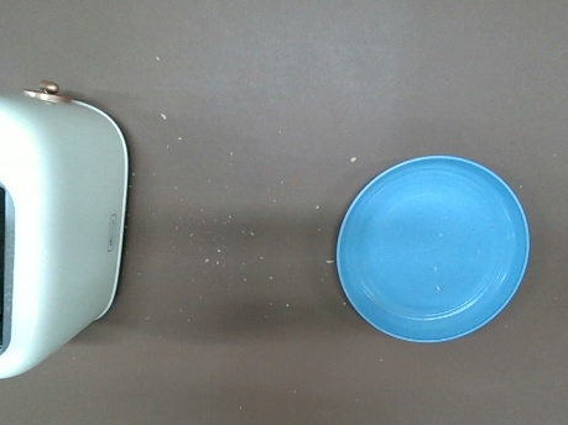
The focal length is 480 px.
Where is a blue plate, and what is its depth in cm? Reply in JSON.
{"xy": [433, 248], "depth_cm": 51.1}
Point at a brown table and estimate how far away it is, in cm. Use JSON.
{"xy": [281, 80], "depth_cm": 47.2}
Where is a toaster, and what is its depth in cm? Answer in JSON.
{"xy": [47, 205], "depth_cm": 34.9}
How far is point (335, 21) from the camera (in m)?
0.458
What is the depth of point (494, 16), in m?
0.457
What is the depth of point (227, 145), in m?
0.488
